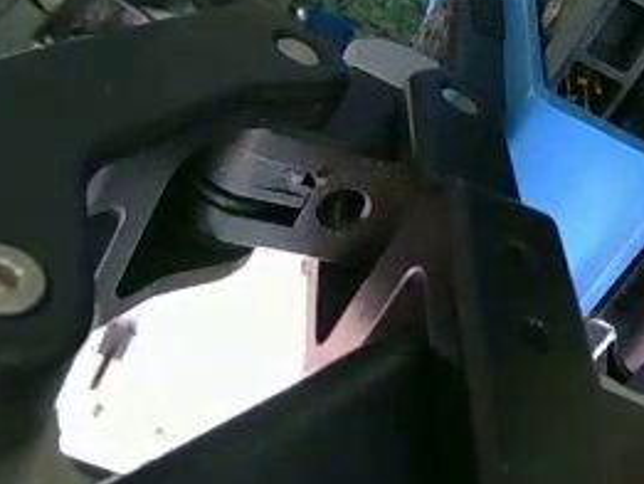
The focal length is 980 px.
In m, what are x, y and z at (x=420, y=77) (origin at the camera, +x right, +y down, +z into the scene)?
(0.012, -0.020, 0.116)

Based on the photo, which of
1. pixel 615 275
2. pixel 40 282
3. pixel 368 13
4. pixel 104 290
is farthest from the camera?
pixel 368 13

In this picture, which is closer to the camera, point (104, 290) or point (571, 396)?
point (571, 396)

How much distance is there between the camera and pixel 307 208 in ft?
0.351

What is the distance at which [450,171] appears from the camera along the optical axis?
102mm

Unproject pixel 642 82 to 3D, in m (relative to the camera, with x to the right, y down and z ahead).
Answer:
(0.042, -0.021, 0.124)

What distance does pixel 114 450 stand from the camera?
0.680 metres

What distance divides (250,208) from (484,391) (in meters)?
0.041

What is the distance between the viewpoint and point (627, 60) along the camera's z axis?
0.404ft

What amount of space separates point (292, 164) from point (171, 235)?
0.015m

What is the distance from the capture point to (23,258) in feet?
0.243

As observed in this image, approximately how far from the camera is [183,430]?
0.660m

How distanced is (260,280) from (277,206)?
1.537 ft

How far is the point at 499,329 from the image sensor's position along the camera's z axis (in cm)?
7.9

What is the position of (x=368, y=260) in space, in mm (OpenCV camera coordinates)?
(5, 2, 110)

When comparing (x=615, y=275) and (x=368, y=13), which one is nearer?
(x=615, y=275)

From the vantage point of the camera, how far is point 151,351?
24.45 inches

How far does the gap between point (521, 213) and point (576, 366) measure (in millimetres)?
20

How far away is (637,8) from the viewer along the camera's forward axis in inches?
4.69

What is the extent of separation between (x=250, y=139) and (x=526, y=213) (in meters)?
0.029

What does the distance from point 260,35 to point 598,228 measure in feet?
0.172

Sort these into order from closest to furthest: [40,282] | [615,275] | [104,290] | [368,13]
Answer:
[40,282]
[104,290]
[615,275]
[368,13]
